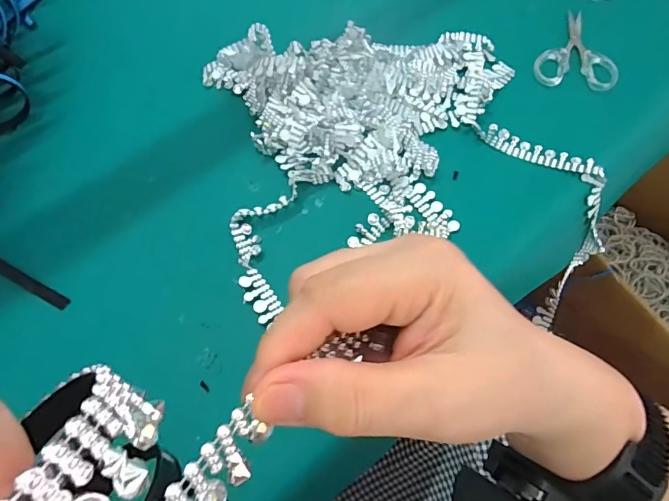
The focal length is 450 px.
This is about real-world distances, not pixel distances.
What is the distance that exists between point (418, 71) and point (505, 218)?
17.0cm

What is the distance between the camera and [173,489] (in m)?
0.11

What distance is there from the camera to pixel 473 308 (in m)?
0.14

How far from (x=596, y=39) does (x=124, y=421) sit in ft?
1.80

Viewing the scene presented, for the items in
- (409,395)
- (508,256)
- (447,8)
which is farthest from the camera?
(447,8)

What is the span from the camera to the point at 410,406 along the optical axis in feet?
0.43

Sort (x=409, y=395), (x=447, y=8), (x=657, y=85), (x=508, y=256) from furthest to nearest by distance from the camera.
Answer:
1. (x=447, y=8)
2. (x=657, y=85)
3. (x=508, y=256)
4. (x=409, y=395)

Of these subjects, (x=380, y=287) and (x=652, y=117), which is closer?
(x=380, y=287)

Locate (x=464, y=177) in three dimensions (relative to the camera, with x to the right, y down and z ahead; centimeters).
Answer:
(12.1, -6.6, 40.4)

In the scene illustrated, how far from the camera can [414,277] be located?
0.447ft

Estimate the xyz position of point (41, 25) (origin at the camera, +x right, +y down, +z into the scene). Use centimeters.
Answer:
(-33.2, -25.8, 55.5)

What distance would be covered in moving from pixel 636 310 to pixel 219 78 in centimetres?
72.2

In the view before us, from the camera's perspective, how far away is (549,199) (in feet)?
1.28

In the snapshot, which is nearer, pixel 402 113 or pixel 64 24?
pixel 402 113

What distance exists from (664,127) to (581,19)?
0.15 metres

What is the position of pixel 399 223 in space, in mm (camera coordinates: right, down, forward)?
(57, -23, 377)

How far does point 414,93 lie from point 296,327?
0.36 meters

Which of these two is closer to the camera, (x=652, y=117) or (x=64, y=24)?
(x=652, y=117)

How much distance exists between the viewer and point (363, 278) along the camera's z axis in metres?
0.14

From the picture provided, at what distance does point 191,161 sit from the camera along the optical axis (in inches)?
17.52

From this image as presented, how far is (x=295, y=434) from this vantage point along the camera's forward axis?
32.4 cm

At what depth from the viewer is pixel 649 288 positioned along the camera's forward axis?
93.6cm

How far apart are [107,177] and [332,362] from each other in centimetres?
38.4
